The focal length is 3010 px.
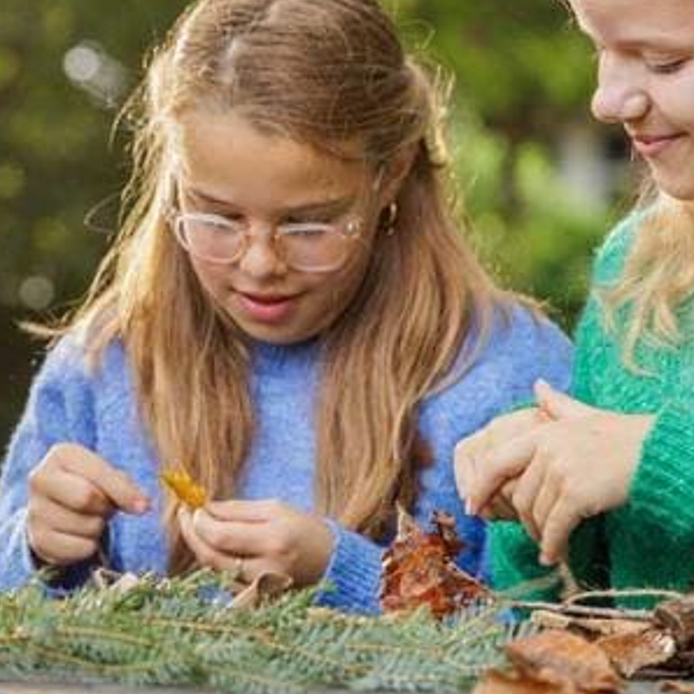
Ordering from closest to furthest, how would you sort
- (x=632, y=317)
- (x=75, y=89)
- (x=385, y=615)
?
(x=385, y=615) < (x=632, y=317) < (x=75, y=89)

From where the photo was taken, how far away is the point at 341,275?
3558 mm

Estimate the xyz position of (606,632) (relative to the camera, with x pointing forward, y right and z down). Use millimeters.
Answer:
(2633, 227, 249)

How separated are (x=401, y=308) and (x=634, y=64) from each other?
61 centimetres

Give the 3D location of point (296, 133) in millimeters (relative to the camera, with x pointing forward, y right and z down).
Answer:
(3485, -58, -247)

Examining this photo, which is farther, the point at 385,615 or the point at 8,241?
the point at 8,241

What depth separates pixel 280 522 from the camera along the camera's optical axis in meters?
3.12

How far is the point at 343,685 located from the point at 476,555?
110 cm

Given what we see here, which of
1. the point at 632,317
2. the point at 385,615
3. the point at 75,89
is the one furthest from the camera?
the point at 75,89

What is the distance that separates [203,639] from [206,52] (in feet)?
4.10

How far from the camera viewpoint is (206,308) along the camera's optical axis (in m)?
3.70

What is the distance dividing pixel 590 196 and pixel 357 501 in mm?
23399

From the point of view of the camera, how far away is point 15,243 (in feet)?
42.1

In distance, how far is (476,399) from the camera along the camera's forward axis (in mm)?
3609

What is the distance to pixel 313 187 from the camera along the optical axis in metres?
3.49

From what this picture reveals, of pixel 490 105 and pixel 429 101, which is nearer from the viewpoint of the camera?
pixel 429 101

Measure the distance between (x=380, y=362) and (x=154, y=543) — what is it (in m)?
0.35

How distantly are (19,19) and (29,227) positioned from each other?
0.95 metres

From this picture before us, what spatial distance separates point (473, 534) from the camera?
356cm

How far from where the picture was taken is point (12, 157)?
496 inches

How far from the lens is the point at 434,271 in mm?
3668

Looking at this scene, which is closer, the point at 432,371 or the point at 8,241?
the point at 432,371

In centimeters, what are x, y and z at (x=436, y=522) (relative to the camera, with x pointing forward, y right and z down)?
(308, 9, 18)
